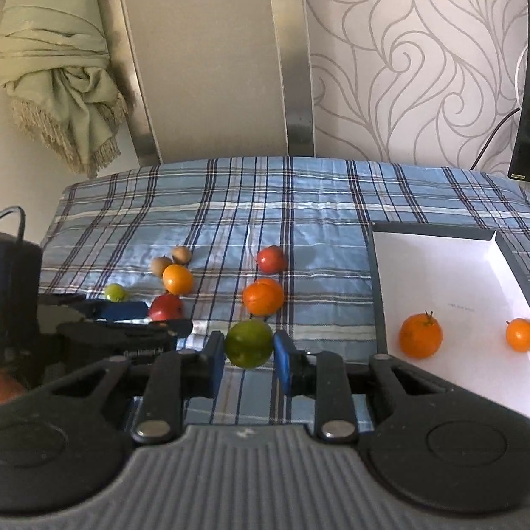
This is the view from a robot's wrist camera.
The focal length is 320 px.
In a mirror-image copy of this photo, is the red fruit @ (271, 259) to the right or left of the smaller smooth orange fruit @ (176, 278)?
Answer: left
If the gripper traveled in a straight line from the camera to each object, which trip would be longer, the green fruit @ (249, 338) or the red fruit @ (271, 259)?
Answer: the red fruit
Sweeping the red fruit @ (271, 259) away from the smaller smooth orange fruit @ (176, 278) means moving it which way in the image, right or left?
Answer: right
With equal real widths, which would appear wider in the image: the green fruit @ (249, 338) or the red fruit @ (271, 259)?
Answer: the green fruit
